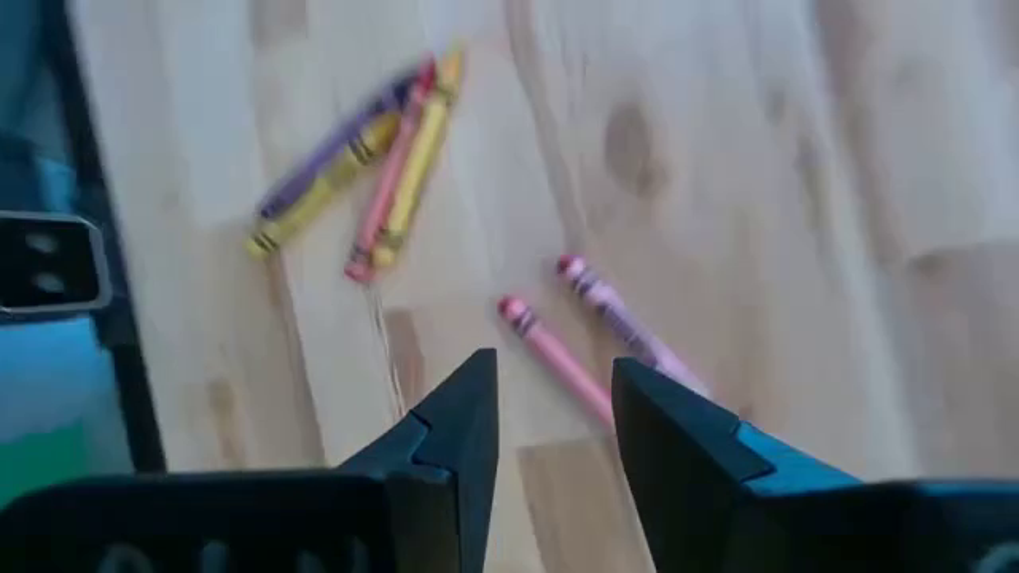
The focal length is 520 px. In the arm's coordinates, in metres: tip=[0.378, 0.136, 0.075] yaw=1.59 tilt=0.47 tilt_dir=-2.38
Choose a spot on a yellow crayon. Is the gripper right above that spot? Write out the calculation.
Yellow crayon: pixel (425, 144)
Where the gripper would land: (622, 335)
Error right in the image ≈ -0.075 m
Error up in the image ≈ 0.073 m
Image right, in the arm's axes = (cos(yaw), sin(yaw)) = (cos(1.59), sin(1.59)) = (-0.019, 1.000)
Image up, in the arm's axes = (-sin(yaw), cos(yaw)) = (-1.000, -0.019)
Move = error right × image right + error up × image up = -0.075 × (-0.019, 1.000) + 0.073 × (-1.000, -0.019) = (-0.072, -0.076) m
New position = tip + move = (0.378, 0.136) + (-0.072, -0.076) = (0.306, 0.060) m
Length of the move = √((-0.072)² + (-0.076)²) = 0.105 m
Lined up (within 0.02 m)? 0.105 ≥ 0.02, so no
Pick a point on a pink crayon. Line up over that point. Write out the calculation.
Pink crayon: pixel (550, 349)
Where the gripper would land: (622, 335)
Error right in the image ≈ -0.026 m
Error up in the image ≈ -0.005 m
Image right, in the arm's axes = (cos(yaw), sin(yaw)) = (cos(1.59), sin(1.59)) = (-0.019, 1.000)
Image up, in the arm's axes = (-sin(yaw), cos(yaw)) = (-1.000, -0.019)
Move = error right × image right + error up × image up = -0.026 × (-0.019, 1.000) + (-0.005) × (-1.000, -0.019) = (0.005, -0.026) m
New position = tip + move = (0.378, 0.136) + (0.005, -0.026) = (0.383, 0.110) m
Length of the move = √(0.005² + (-0.026)²) = 0.026 m
Lined up already (within 0.02 m)? 0.026 ≥ 0.02, so no
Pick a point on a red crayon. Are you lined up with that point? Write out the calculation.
Red crayon: pixel (359, 271)
Where the gripper would land: (622, 335)
Error right in the image ≈ -0.108 m
Error up in the image ≈ 0.024 m
Image right, in the arm's axes = (cos(yaw), sin(yaw)) = (cos(1.59), sin(1.59)) = (-0.019, 1.000)
Image up, in the arm's axes = (-sin(yaw), cos(yaw)) = (-1.000, -0.019)
Move = error right × image right + error up × image up = -0.108 × (-0.019, 1.000) + 0.024 × (-1.000, -0.019) = (-0.022, -0.108) m
New position = tip + move = (0.378, 0.136) + (-0.022, -0.108) = (0.356, 0.028) m
Length of the move = √((-0.022)² + (-0.108)²) = 0.110 m
Lined up (within 0.02 m)? 0.110 ≥ 0.02, so no
